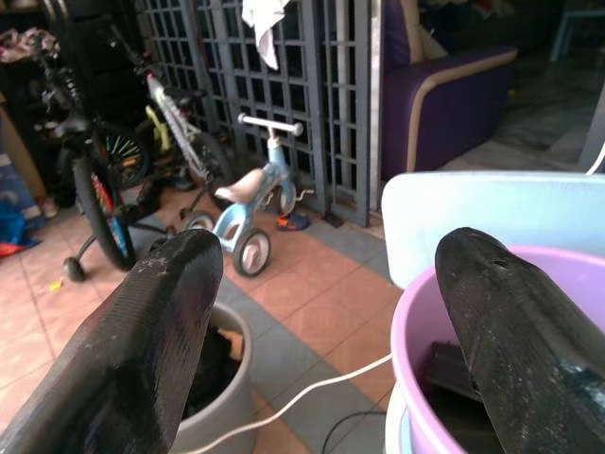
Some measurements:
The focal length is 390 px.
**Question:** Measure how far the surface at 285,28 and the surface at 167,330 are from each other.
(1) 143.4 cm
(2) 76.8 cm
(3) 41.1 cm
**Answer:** 1

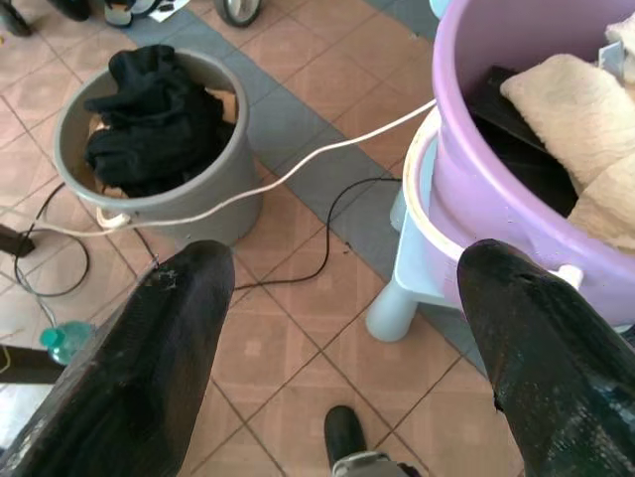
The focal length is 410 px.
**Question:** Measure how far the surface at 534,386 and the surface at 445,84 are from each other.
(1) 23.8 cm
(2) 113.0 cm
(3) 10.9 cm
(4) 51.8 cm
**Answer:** 1

